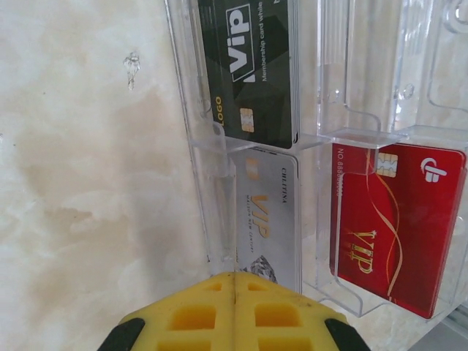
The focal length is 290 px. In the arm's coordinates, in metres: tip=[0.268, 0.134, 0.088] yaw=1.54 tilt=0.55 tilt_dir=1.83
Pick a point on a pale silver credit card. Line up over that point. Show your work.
Pale silver credit card: pixel (276, 208)
Where the gripper would land: (161, 205)
Gap right in the picture ≈ 0.045 m
Gap up in the picture ≈ 0.005 m
Picture right, in the arm's axes = (cos(yaw), sin(yaw)) = (cos(1.54), sin(1.54)) = (0.031, 1.000)
Picture up, in the arm's axes = (-sin(yaw), cos(yaw)) = (-1.000, 0.031)
Move = gap right × picture right + gap up × picture up = 0.045 × (0.031, 1.000) + 0.005 × (-1.000, 0.031) = (-0.004, 0.045) m
Goal = tip + move = (0.268, 0.134) + (-0.004, 0.045) = (0.264, 0.179) m
Distance to move = √((-0.004)² + 0.045²) = 0.045 m
Already lined up (within 0.02 m)? 0.045 ≥ 0.02, so no
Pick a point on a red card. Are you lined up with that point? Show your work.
Red card: pixel (395, 219)
Where the gripper would land: (161, 205)
Gap right in the picture ≈ 0.089 m
Gap up in the picture ≈ 0.003 m
Picture right, in the arm's axes = (cos(yaw), sin(yaw)) = (cos(1.54), sin(1.54)) = (0.031, 1.000)
Picture up, in the arm's axes = (-sin(yaw), cos(yaw)) = (-1.000, 0.031)
Move = gap right × picture right + gap up × picture up = 0.089 × (0.031, 1.000) + 0.003 × (-1.000, 0.031) = (0.000, 0.089) m
Goal = tip + move = (0.268, 0.134) + (0.000, 0.089) = (0.268, 0.223) m
Distance to move = √(0.000² + 0.089²) = 0.089 m
Lined up (within 0.02 m)? 0.089 ≥ 0.02, so no
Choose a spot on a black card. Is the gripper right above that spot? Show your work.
Black card: pixel (252, 73)
Where the gripper would land: (161, 205)
Gap right in the picture ≈ 0.033 m
Gap up in the picture ≈ 0.068 m
Picture right, in the arm's axes = (cos(yaw), sin(yaw)) = (cos(1.54), sin(1.54)) = (0.031, 1.000)
Picture up, in the arm's axes = (-sin(yaw), cos(yaw)) = (-1.000, 0.031)
Move = gap right × picture right + gap up × picture up = 0.033 × (0.031, 1.000) + 0.068 × (-1.000, 0.031) = (-0.067, 0.035) m
Goal = tip + move = (0.268, 0.134) + (-0.067, 0.035) = (0.201, 0.169) m
Distance to move = √((-0.067)² + 0.035²) = 0.076 m
Lined up (within 0.02 m)? 0.076 ≥ 0.02, so no
